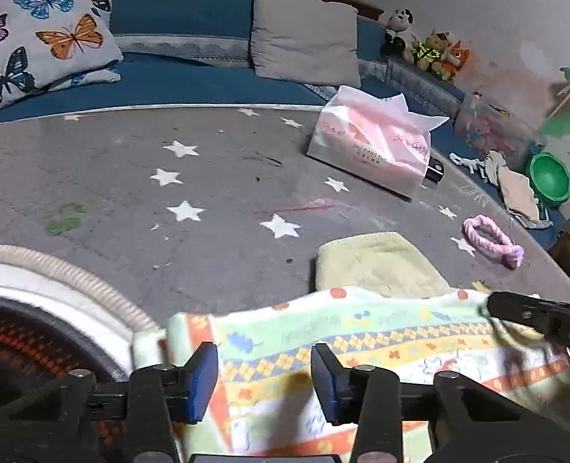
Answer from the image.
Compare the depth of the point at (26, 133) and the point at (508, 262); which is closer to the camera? The point at (26, 133).
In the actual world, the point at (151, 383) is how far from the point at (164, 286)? About 5.2 in.
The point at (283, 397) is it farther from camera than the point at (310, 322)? No.
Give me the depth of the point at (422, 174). About 14.5 in.
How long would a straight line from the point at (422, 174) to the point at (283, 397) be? About 11.0 in.
